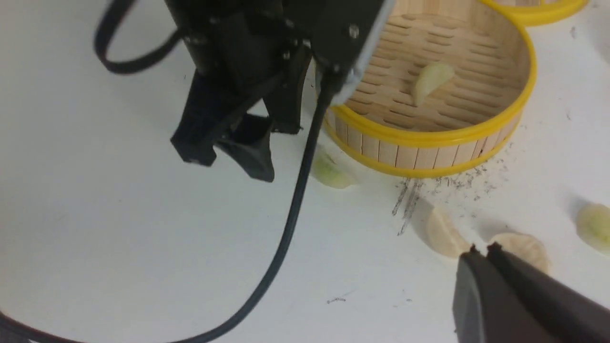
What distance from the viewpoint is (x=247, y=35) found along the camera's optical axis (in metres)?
0.236

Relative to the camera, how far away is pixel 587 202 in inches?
16.22

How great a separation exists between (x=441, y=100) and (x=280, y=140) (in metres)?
0.178

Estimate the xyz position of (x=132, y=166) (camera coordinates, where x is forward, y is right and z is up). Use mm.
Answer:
(491, -205, 15)

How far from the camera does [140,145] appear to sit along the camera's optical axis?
50.6cm

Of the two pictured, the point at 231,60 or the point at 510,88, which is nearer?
the point at 231,60

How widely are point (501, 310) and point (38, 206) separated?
51.6 cm

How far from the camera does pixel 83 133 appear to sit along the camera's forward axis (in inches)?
20.64

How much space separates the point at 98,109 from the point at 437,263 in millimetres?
442

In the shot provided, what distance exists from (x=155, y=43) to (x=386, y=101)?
34.2 centimetres

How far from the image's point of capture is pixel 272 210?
44.2 centimetres

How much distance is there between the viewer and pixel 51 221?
1.517 feet

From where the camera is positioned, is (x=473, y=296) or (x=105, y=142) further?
(x=105, y=142)

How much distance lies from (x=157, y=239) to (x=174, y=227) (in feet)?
0.063

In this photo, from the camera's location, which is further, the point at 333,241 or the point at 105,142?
the point at 105,142

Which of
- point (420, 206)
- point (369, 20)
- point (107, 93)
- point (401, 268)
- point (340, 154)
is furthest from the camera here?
point (107, 93)

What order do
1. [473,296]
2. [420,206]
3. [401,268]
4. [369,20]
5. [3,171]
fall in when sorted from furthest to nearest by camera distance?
1. [3,171]
2. [420,206]
3. [401,268]
4. [369,20]
5. [473,296]

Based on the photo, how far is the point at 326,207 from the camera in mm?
437

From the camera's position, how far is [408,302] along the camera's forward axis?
1.247 ft

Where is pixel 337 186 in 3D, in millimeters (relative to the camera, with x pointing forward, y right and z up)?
(444, 24, -7)

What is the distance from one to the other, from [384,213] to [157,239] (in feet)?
0.754

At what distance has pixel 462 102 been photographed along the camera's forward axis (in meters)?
0.447

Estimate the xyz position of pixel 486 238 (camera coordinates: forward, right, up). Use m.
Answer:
(0.403, 0.160, -0.055)
